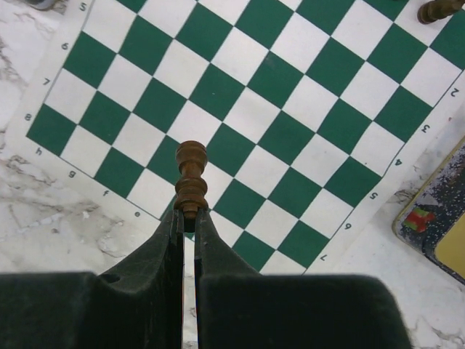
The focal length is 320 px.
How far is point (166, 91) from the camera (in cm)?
28.3
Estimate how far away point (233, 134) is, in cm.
28.7
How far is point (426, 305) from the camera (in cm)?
31.3
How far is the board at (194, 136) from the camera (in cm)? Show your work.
Real size ~ 39.2 cm
Edges: (6, 136), (432, 136)
Size in pixels = 432 - 6 = 426 px
Depth = focal length * real size / size in pixels = 320 * 39.2 / 426 = 29.4 cm
